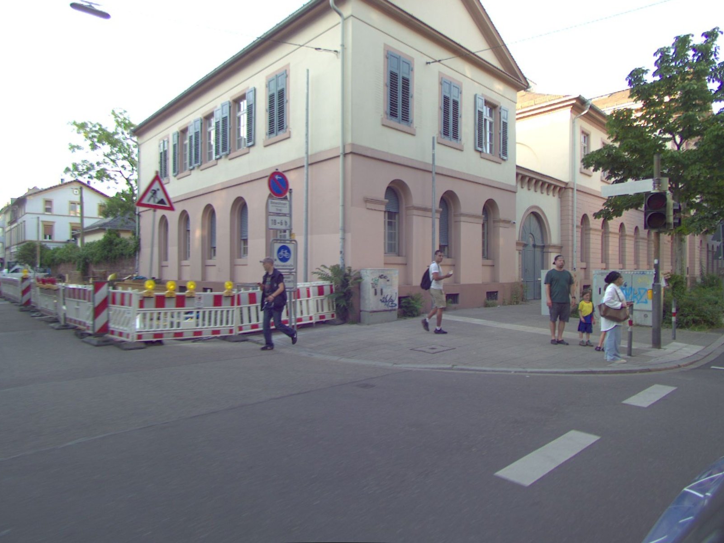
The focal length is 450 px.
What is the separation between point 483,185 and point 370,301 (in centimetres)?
728

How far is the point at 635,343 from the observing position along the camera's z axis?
10045 millimetres

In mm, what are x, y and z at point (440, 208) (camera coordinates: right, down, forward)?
(2511, -1958, 14620)

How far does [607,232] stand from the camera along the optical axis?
26649 mm

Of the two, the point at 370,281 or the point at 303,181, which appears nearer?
the point at 370,281

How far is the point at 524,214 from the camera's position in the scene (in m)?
19.7

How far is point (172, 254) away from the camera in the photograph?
20547mm

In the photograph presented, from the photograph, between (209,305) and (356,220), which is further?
(356,220)

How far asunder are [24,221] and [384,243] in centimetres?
6339

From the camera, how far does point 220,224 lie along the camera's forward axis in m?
17.2

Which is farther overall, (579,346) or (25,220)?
(25,220)

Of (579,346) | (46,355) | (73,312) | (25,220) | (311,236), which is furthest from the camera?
(25,220)

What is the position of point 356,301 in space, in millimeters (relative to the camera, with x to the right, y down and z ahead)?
(-152, 757, 11994)

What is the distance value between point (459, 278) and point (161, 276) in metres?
14.8

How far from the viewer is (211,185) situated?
17.7 metres

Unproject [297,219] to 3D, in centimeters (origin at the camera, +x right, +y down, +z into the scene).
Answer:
(-199, -155, 1367)

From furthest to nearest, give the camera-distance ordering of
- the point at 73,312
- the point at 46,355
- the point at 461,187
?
the point at 461,187, the point at 73,312, the point at 46,355

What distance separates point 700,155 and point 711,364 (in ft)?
27.0

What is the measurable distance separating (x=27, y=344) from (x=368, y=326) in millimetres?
7385

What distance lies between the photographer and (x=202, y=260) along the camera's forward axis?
18454mm

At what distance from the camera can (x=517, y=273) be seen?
1906cm

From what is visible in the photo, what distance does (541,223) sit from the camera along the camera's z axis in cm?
2148

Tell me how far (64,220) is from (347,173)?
63.0 m
